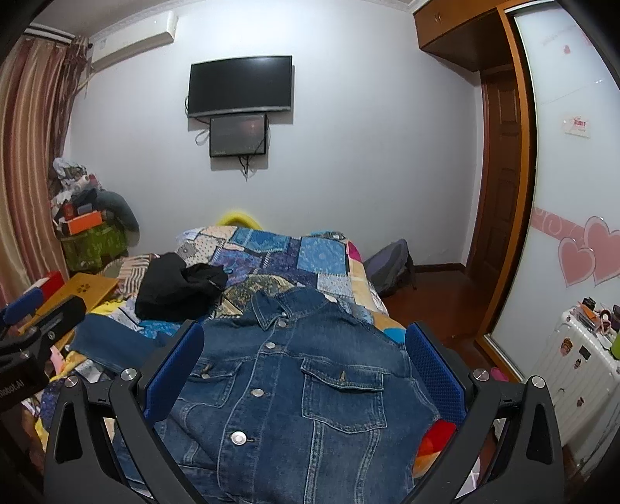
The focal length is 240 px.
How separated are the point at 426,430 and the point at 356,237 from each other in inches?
65.52

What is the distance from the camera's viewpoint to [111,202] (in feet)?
4.125

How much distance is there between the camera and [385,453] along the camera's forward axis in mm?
191

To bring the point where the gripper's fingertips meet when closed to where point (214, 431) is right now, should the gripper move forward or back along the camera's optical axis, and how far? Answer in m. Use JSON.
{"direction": "forward", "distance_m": 0.071}

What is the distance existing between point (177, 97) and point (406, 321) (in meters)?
2.186

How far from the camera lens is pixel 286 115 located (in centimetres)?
141.7

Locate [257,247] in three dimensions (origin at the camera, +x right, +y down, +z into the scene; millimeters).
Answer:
(-181, -37, 957)

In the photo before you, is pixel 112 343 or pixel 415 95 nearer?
pixel 112 343

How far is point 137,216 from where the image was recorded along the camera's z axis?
1.545 meters

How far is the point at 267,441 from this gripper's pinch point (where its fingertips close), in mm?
173

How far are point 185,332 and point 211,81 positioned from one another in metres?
1.732

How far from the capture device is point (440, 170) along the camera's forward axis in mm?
1652

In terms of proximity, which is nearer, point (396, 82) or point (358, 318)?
point (358, 318)

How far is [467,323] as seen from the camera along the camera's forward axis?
128.4 centimetres

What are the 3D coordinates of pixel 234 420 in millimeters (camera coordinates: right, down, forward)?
(-76, 183, 213)

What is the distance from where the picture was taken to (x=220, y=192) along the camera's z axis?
1579mm

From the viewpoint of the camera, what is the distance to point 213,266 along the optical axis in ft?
2.510

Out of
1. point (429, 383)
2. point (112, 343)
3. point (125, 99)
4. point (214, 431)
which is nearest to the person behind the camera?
point (429, 383)

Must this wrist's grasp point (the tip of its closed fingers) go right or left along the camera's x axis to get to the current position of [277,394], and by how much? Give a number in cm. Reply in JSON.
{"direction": "left", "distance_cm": 3.5}

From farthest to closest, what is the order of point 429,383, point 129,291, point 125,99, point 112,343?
point 125,99
point 129,291
point 112,343
point 429,383

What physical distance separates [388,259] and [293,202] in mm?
779

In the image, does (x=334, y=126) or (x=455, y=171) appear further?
(x=455, y=171)

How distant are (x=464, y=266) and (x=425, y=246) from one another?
0.551m

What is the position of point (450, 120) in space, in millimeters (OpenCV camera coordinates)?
(1246, -1142, 1479)

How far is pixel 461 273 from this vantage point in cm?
197.8

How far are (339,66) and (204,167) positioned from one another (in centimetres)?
120.7

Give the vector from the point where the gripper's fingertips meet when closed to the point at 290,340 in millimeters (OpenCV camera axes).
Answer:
(-24, 116, 286)
